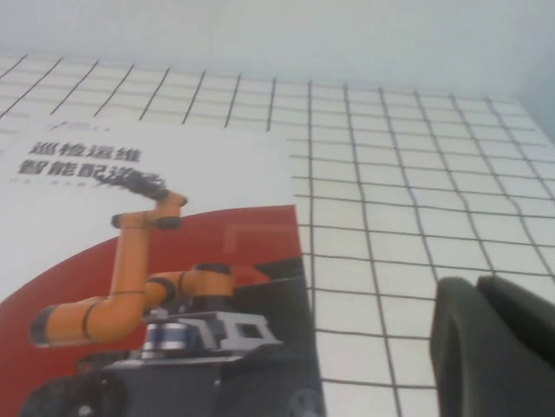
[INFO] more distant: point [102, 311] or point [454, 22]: Point [454, 22]
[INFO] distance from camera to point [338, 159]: 0.553 m
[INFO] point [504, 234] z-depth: 0.462 m
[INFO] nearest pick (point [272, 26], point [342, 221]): Point [342, 221]
